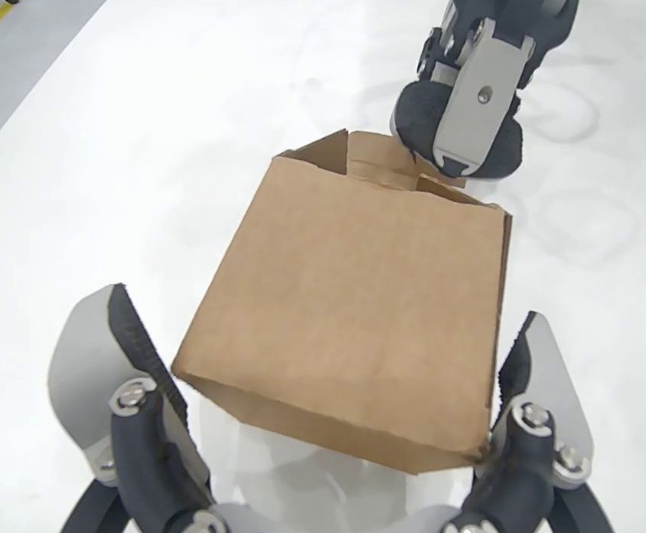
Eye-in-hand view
1. Give me the depth of pixel <375, 422>. Use cm. Format: JSON
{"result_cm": 8.7}
2. depth from camera for pixel <127, 402>
Use cm. Format: JSON
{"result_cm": 7.7}
3. Tell me how far into the scene pixel <549, 490> sits, measured from the camera. Use cm. Format: JSON
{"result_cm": 6.5}
4. Is pixel <226, 16> further back in the scene than pixel <112, 336>? Format: JSON
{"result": true}
